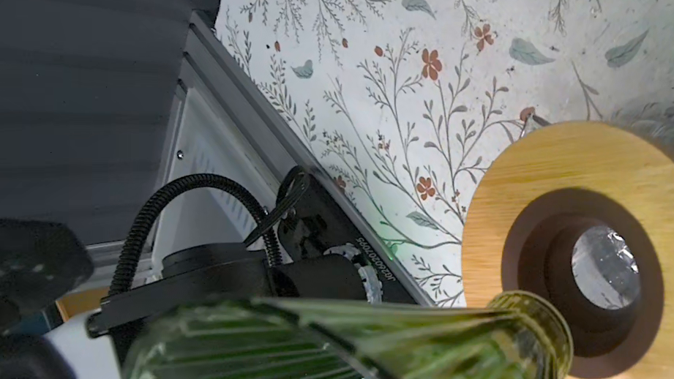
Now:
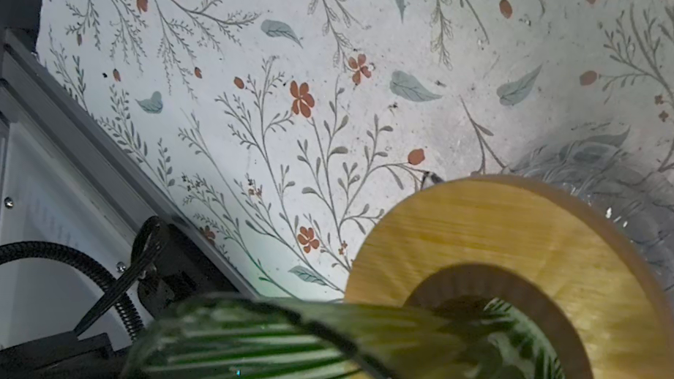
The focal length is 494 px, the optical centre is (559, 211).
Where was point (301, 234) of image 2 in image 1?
[420, 183]
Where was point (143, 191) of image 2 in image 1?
[288, 145]
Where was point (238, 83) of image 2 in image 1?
[377, 51]
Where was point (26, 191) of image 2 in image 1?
[195, 145]
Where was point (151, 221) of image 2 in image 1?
[295, 170]
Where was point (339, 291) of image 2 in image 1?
[448, 235]
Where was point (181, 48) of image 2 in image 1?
[333, 22]
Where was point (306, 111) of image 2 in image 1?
[434, 75]
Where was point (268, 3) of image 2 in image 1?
out of view
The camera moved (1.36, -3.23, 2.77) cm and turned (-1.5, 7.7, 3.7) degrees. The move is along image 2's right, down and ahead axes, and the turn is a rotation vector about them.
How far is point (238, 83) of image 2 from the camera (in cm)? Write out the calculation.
In image 1: (377, 51)
Lens distortion: small, but non-square pixels can throw off triangulation
Depth: about 29.8 cm
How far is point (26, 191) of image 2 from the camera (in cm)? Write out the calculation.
In image 1: (195, 145)
Lens distortion: small
Corrected for the turn = (195, 145) rotated by (1.5, -7.7, -3.7) degrees = (74, 152)
Shift in x = 74 - 26 = 48 px
Pixels from centre = 74 - 559 = -485 px
Depth = (focal length * move right - pixels from centre * move ahead) / shift = (494 * 1.36 - (-485) * 2.77) / 48 = (671.84 - (-1343.45)) / 48 = 2015.29 / 48 = 42.0 cm
